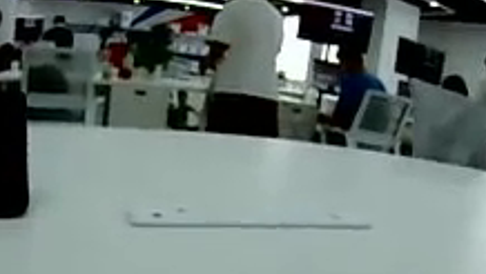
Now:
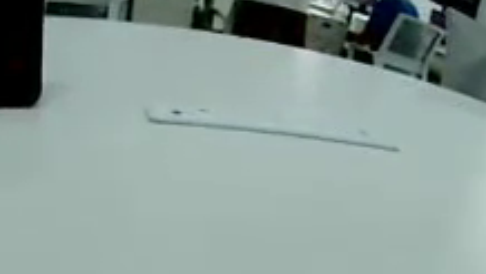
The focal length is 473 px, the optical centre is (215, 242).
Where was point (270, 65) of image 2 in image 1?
[245, 158]
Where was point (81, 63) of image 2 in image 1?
[64, 171]
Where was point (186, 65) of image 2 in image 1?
[164, 167]
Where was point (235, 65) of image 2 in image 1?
[211, 162]
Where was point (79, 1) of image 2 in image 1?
[56, 105]
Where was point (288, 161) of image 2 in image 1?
[269, 251]
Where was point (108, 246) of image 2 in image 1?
out of view
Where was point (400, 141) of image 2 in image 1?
[376, 218]
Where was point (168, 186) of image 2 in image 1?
out of view
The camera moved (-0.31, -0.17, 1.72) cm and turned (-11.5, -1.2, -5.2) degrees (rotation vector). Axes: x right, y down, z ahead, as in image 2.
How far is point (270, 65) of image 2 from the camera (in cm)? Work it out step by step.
Match in image 1: (245, 158)
Lens distortion: too large to triangulate
Estimated depth: about 69.1 cm
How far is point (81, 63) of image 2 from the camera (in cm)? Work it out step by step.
Match in image 1: (64, 171)
Lens distortion: too large to triangulate
Estimated depth: about 53.0 cm
